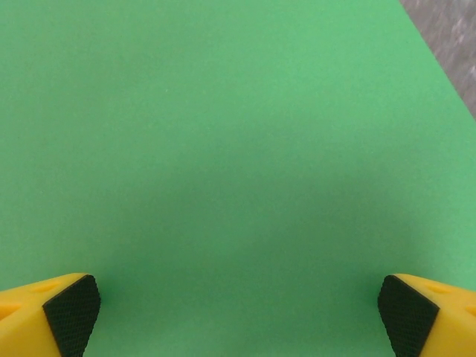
What's the move from fingertips to the green sheet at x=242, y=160, per gripper axis? No need to be exact.
0.00 meters right, 0.04 meters up, 0.02 meters forward
